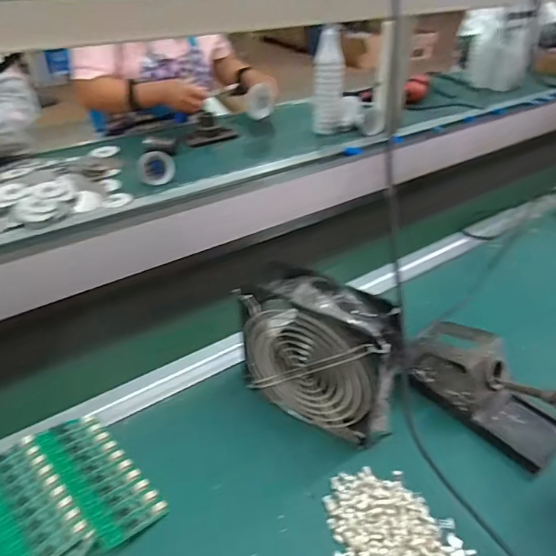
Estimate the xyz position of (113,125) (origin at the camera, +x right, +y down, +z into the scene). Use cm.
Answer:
(-49.8, -46.1, 136.9)

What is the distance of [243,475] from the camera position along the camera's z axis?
1.402 feet

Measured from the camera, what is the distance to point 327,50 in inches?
47.17

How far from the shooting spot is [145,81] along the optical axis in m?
1.144

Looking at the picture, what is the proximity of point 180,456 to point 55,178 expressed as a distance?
2.285 feet

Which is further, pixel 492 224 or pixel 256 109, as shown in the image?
pixel 256 109

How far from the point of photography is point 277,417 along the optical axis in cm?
48.3

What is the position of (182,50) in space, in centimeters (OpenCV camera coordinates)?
(-26.2, -62.5, 123.8)

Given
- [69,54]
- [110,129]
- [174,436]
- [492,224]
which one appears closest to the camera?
[174,436]

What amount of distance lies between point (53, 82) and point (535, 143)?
3.823ft

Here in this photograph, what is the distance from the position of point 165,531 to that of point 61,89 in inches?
47.66

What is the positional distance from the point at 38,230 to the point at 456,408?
2.468ft

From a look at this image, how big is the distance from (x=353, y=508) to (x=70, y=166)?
94.2cm

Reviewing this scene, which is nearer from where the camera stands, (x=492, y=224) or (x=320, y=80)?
(x=492, y=224)

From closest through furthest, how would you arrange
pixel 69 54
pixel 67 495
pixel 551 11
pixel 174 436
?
pixel 67 495 < pixel 174 436 < pixel 69 54 < pixel 551 11

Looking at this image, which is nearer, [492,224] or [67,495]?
[67,495]

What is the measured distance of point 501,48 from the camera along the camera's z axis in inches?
67.46

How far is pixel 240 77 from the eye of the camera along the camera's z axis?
4.594 feet

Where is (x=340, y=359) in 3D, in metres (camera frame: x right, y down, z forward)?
(0.055, 0.072, 0.399)

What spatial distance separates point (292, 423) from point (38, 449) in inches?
9.71

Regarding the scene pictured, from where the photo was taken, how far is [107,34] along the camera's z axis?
1.150m

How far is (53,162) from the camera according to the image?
1.037m

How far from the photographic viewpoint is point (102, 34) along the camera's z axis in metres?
1.147
